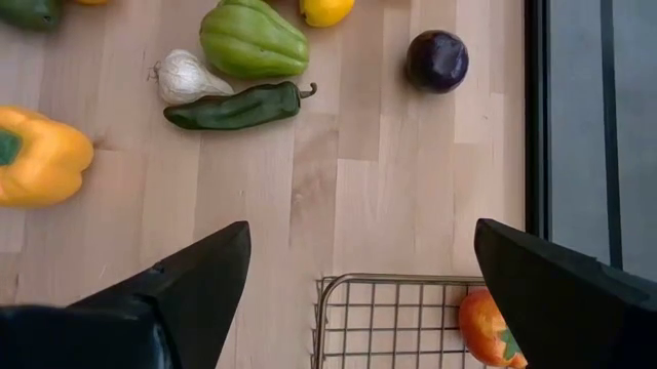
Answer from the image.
**If I nudge the dark green pepper at (x=236, y=109) closer to the purple ball, which way does it travel in the photo, right or left?
(a) right (b) left**
a

**Which way should the gripper drift, right or left, to steer clear of the purple ball?
(a) left (b) right**
a

